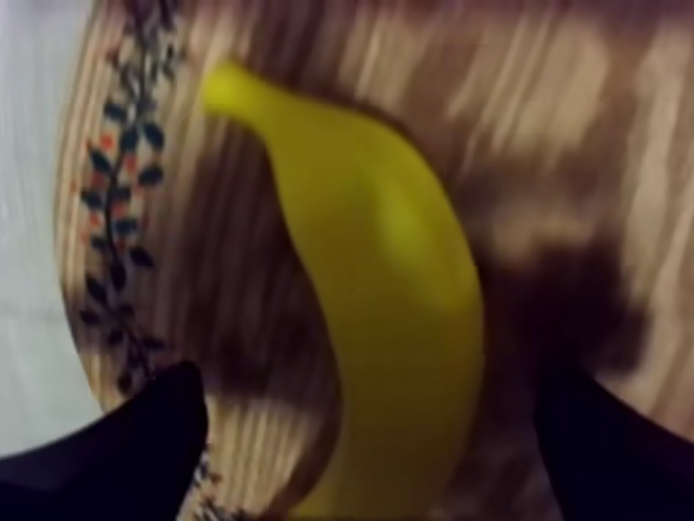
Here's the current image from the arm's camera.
Need to know if the spot at pixel [518, 225] is further from the camera than the banana at [383, 293]. (yes/no)
Don't guess: give 'N/A' if it isn't shown. yes
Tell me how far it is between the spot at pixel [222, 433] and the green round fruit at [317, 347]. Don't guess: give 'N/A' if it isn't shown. N/A
At which pixel can you see the board, and how far away, in inches? Don't guess: give 'N/A' if it isn't shown. [687, 168], 4.3 inches
